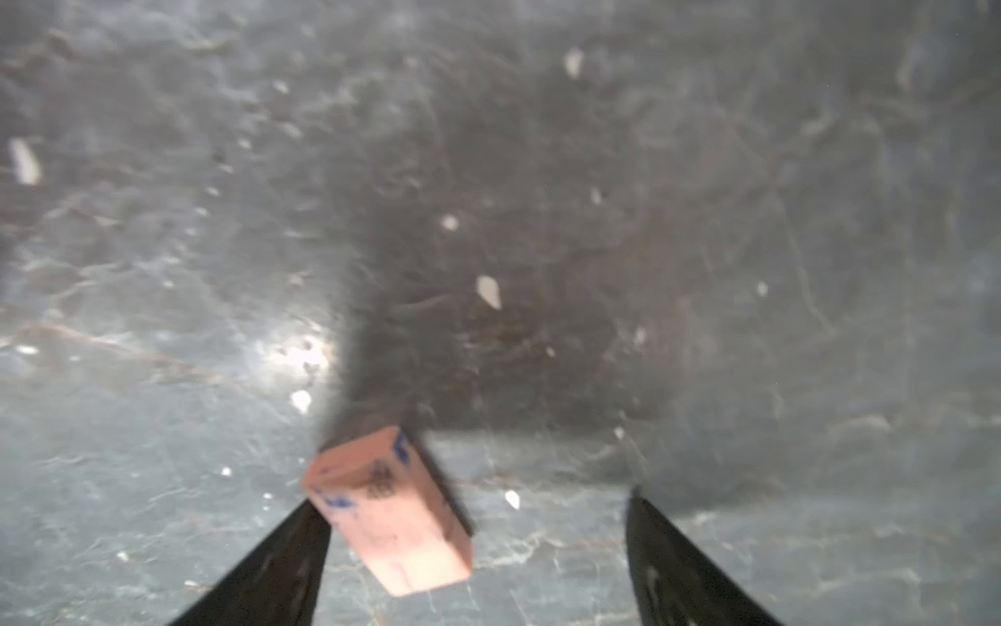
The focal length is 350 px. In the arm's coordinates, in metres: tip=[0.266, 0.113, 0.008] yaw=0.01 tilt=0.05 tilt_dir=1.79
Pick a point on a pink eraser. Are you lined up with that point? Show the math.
Pink eraser: pixel (389, 521)
Going straight down, the gripper lands at: (485, 503)
Error right in the picture ≈ -0.024 m
Error up in the picture ≈ 0.005 m (measured in the arm's xy plane; from this camera angle, the point appears below the landing spot)
Picture right, in the arm's axes = (cos(yaw), sin(yaw)) = (cos(0.01), sin(0.01)) = (1.000, 0.010)
Picture up, in the arm's axes = (-sin(yaw), cos(yaw)) = (-0.010, 1.000)
Move = error right · picture right + error up · picture up = -0.024 · (1.000, 0.010) + 0.005 · (-0.010, 1.000) = (-0.024, 0.005) m
Target = tip + move = (0.266, 0.113) + (-0.024, 0.005) = (0.242, 0.118) m
Distance to move = √((-0.024)² + 0.005²) = 0.025 m
Lined up (within 0.02 m)? 0.025 ≥ 0.02, so no
